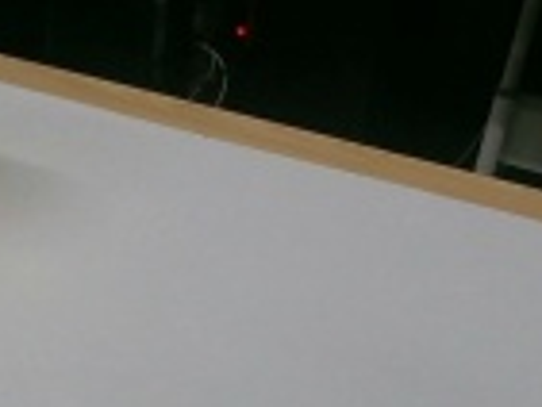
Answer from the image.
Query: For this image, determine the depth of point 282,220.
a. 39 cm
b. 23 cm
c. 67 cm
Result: a.
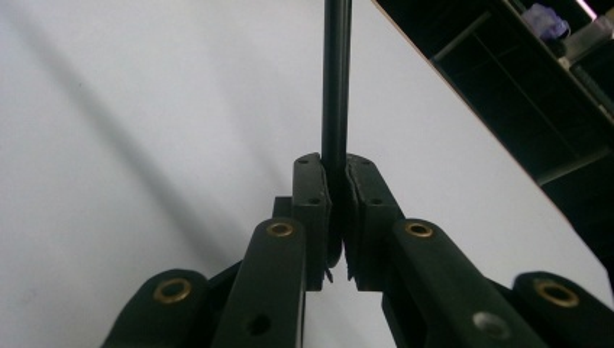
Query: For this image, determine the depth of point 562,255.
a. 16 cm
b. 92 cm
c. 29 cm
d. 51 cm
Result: c.
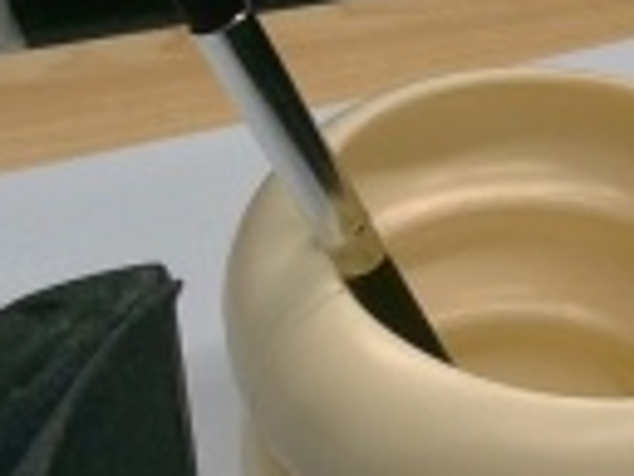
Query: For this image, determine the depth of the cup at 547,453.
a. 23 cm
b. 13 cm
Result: b.
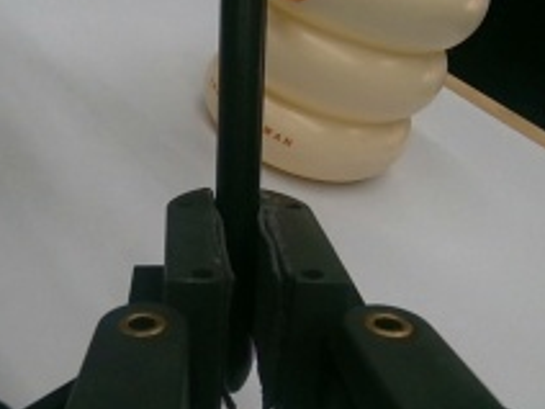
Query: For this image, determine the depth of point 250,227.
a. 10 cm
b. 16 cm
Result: a.
